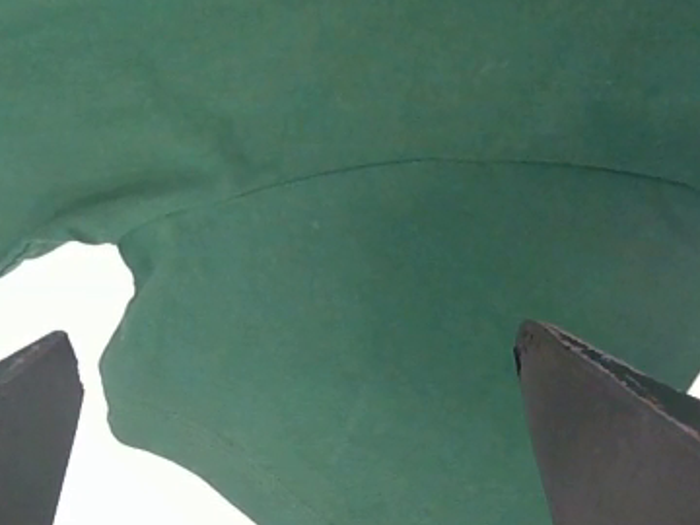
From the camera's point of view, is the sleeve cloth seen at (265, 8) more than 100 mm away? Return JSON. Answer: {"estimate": true}
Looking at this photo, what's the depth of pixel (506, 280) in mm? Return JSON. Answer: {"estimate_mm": 236}
